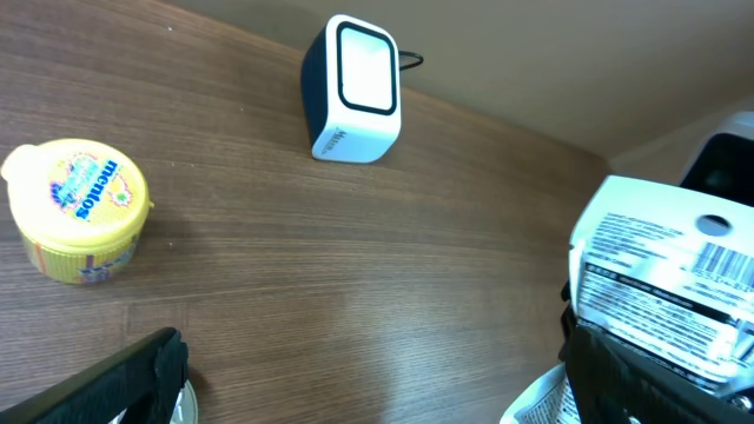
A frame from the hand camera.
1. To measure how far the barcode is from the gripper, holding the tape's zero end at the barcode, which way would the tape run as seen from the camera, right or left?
Left.
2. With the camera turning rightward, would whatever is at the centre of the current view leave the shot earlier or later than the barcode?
Earlier.
